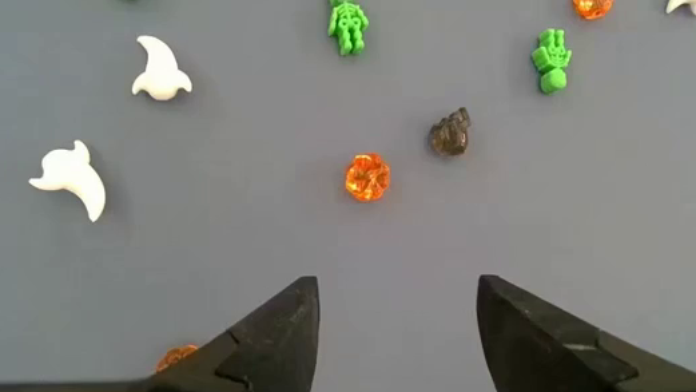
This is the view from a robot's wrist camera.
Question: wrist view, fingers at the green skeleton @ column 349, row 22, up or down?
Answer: up

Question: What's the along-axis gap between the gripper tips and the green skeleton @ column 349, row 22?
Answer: 14cm

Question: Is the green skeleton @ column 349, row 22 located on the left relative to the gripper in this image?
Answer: yes

